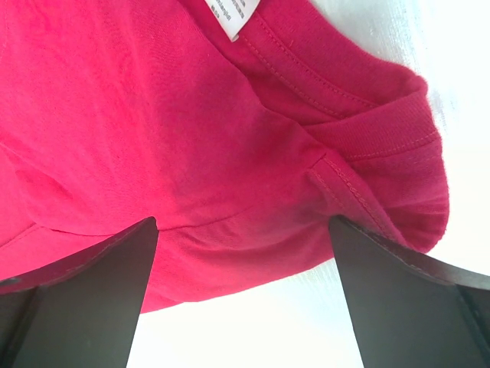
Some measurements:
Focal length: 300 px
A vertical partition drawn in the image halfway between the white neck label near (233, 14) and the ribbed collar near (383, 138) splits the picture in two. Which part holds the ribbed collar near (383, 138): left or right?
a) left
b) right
b
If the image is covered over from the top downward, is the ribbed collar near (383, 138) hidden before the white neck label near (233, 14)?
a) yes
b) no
b
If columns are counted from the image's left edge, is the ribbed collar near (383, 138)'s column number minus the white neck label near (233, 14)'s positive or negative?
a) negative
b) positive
b
